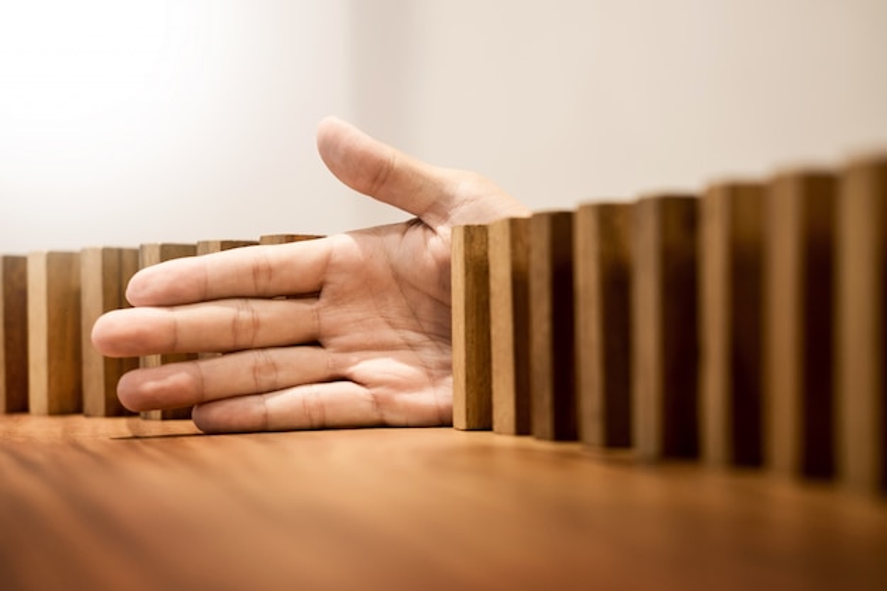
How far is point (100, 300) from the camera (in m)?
0.636
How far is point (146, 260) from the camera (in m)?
0.614
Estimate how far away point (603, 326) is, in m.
0.465
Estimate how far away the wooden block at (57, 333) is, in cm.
64.9
